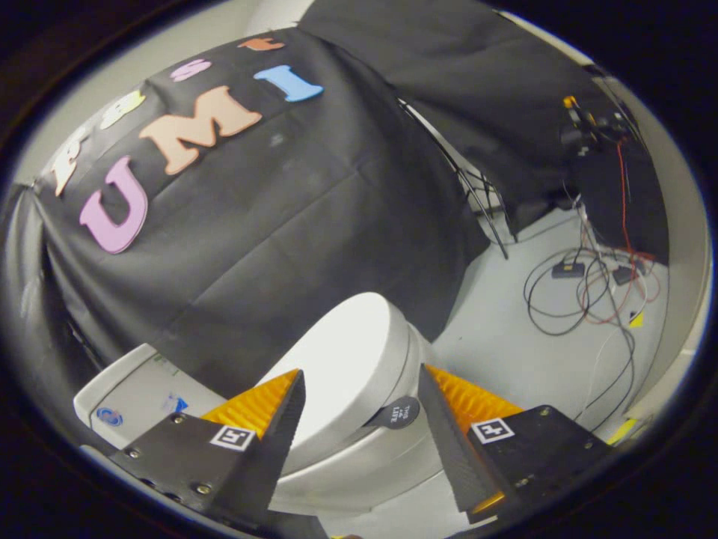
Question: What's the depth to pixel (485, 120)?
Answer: 671 mm

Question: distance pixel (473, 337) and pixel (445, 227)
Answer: 478 mm

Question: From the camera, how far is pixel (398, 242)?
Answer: 802 mm

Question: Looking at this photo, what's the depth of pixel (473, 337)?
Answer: 738 mm

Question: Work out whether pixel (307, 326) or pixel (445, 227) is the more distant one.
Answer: pixel (445, 227)

